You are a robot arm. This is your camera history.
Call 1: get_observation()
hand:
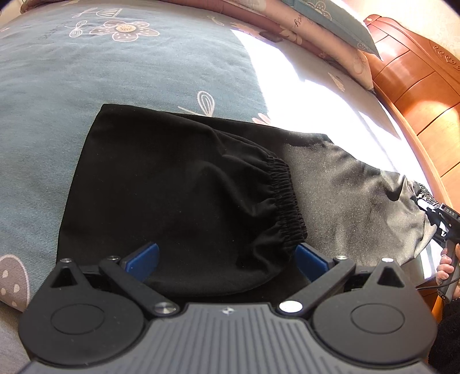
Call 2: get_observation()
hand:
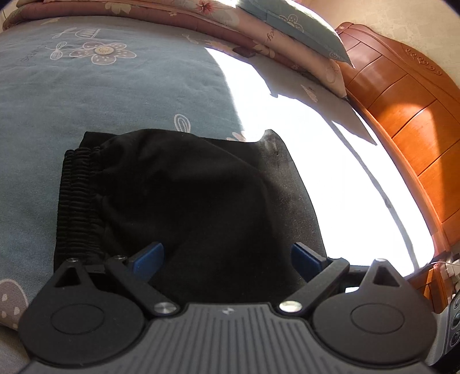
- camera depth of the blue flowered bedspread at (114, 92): 31.0 centimeters
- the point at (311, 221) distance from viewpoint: 29.4 centimeters
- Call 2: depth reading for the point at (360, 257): 32.2 centimeters
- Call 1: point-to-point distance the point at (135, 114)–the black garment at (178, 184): 9.8 centimeters
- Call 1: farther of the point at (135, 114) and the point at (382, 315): the point at (135, 114)
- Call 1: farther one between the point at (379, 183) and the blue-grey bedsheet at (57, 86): the point at (379, 183)
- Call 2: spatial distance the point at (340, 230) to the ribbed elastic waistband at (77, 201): 38.7 centimeters
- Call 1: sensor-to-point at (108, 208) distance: 17.3 centimeters
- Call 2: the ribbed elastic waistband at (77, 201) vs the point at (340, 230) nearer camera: the ribbed elastic waistband at (77, 201)
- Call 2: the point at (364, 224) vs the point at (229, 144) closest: the point at (229, 144)
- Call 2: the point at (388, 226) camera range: 44.8 centimeters
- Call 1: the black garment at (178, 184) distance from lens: 21.1 centimeters
